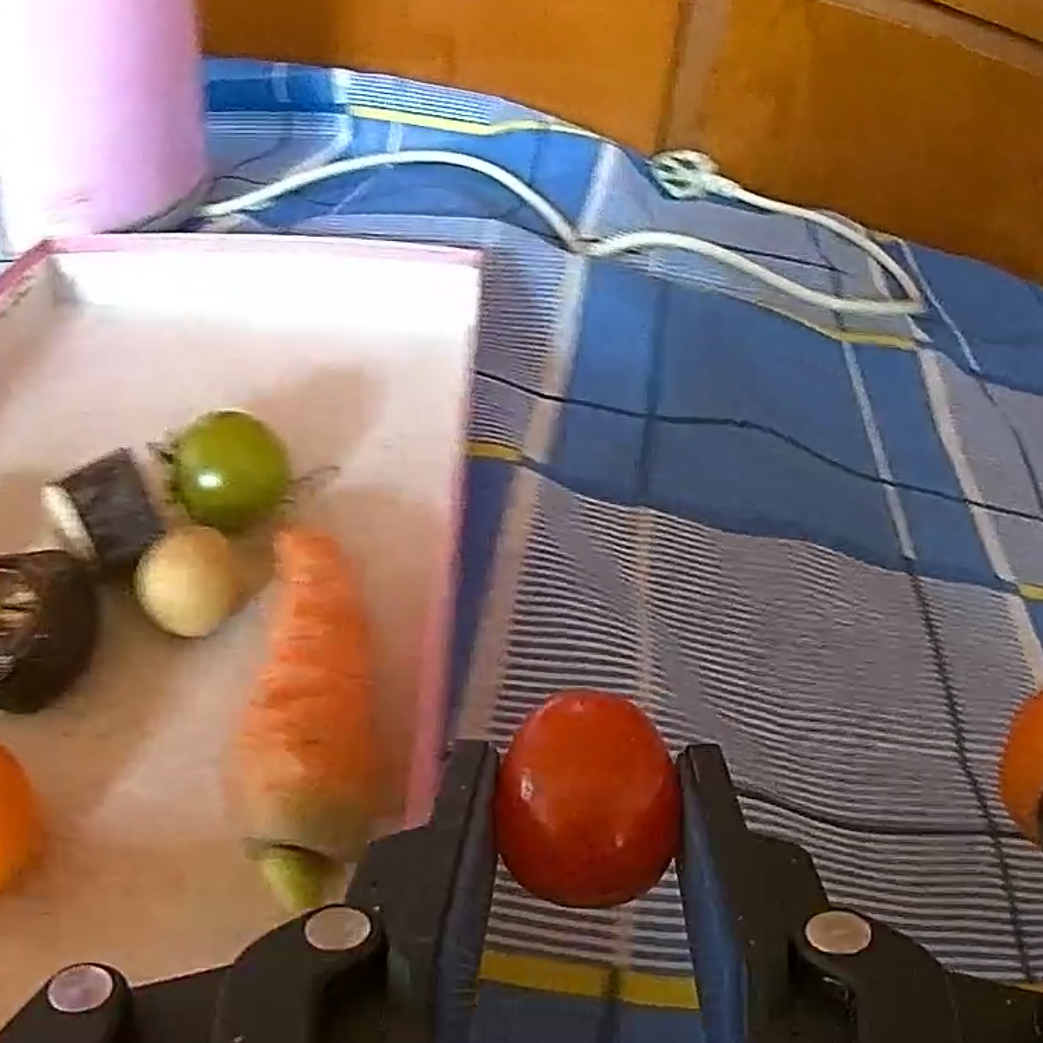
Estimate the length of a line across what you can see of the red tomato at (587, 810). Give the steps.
Physical span ≈ 3.0 cm
Opposite edges: (587, 691), (587, 906)
Span in pixels = 906 − 691 = 215 px
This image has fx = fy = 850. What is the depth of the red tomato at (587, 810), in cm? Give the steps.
Depth = focal length × physical span / span in pixels = 850 × 3.0 / 215 = 11.9 cm
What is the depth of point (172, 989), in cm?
7.0
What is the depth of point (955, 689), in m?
0.230
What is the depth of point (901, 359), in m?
0.372
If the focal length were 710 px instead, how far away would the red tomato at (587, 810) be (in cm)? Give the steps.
Depth = focal length × physical span / span in pixels = 710 × 3.0 / 215 = 9.9 cm
